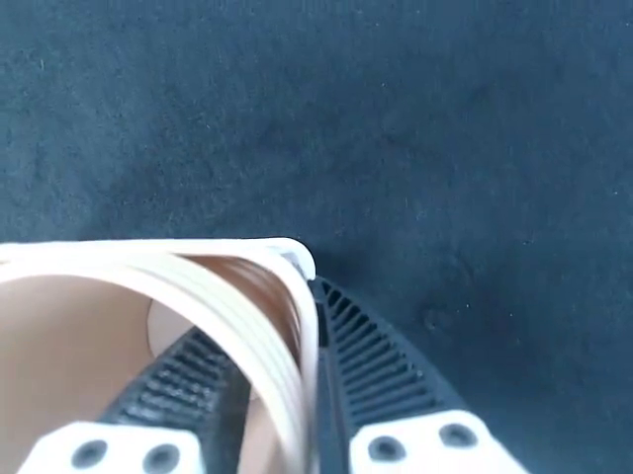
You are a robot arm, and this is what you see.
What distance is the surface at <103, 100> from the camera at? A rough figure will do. Roughly 246mm.
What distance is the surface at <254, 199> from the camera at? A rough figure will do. Roughly 243mm.
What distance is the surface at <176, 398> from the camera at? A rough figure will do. Roughly 88mm.
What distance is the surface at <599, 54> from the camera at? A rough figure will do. Roughly 239mm.
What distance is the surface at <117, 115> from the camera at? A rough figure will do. Roughly 245mm.
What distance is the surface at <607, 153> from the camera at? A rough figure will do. Roughly 237mm.
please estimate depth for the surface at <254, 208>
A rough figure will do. The camera is 242mm from the surface at <254, 208>.
